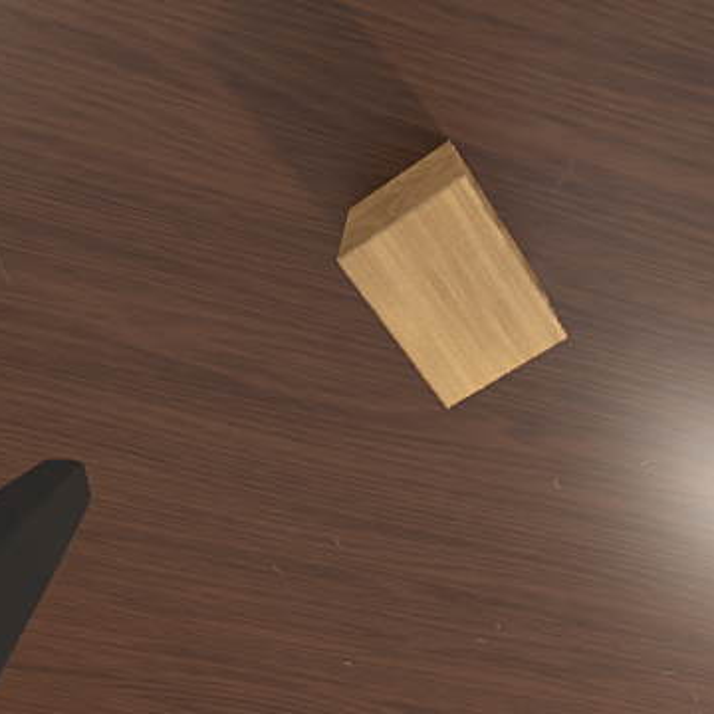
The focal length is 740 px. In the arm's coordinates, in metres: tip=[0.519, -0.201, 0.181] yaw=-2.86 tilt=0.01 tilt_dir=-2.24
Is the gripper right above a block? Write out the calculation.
Block: at (447, 276)
Spot straight below the gripper: (402, 274)
Gap right in the picture: about 0.012 m
Gap up in the picture: about 0.000 m
Picture right, in the arm's axes = (cos(yaw), sin(yaw)) = (cos(-2.86), sin(-2.86)) = (-0.961, -0.278)
Picture up, in the arm's axes = (-sin(yaw), cos(yaw)) = (0.278, -0.961)
Move = gap right * picture right + gap up * picture up = 0.012 * (-0.961, -0.278) + 0.000 * (0.278, -0.961) = (-0.012, -0.003) m
Target = tip + move = (0.519, -0.201) + (-0.012, -0.003) = (0.507, -0.204) m
Length of the move = sqrt((-0.012)^2 + (-0.003)^2) = 0.012 m
Lined up (within 0.02 m)? 0.012 < 0.02, so yes
